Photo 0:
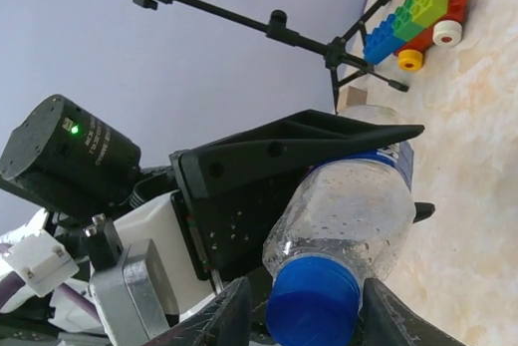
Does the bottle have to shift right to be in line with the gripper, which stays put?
No
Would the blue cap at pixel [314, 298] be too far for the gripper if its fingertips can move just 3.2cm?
No
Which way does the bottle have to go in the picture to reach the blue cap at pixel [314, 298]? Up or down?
Down
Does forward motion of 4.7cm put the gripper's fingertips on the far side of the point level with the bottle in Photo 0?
Yes
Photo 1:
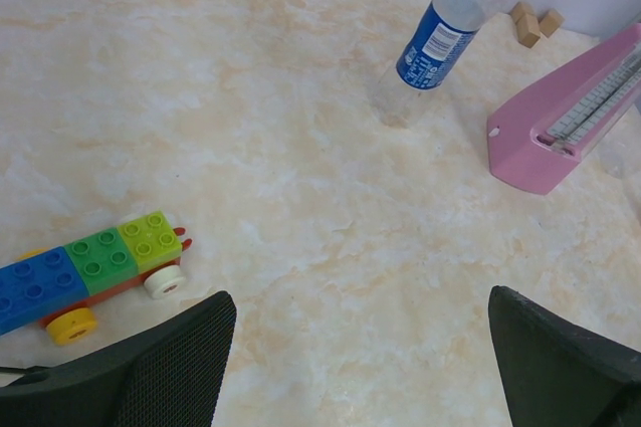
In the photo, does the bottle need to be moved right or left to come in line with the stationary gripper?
Left
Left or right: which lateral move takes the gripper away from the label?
Left
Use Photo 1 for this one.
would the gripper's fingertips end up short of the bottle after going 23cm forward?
Yes
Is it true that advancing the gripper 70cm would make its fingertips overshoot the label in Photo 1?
Yes
